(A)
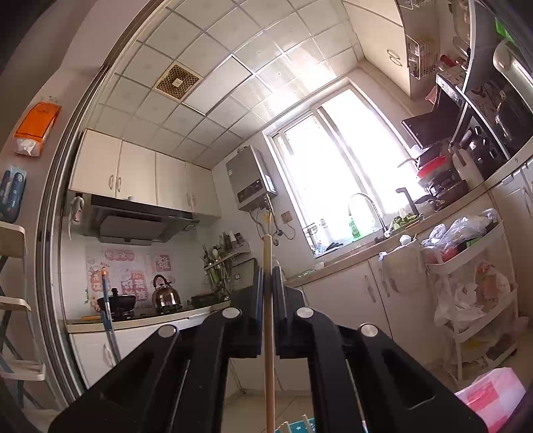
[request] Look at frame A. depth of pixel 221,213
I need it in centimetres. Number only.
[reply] 217.3
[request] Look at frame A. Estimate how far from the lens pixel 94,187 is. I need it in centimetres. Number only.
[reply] 108.5
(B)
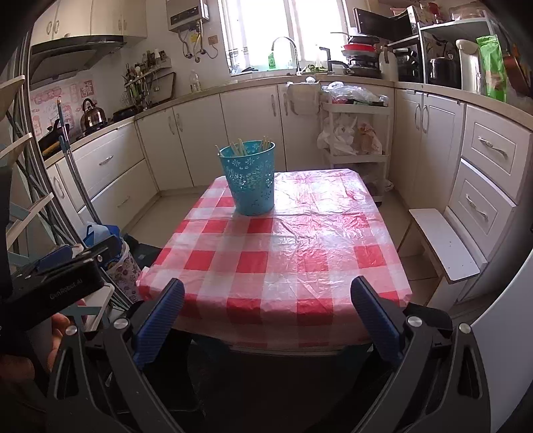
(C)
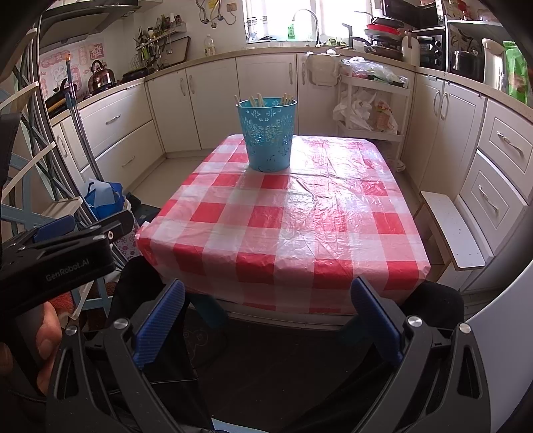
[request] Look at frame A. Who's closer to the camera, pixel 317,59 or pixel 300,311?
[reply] pixel 300,311
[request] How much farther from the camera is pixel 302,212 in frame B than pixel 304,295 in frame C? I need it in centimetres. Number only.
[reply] 20.0
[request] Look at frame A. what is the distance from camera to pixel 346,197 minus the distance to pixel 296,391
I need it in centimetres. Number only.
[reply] 63.3
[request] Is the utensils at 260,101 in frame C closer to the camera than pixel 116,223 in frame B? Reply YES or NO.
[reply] YES.
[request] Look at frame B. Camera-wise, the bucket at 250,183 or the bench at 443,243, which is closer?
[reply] bucket
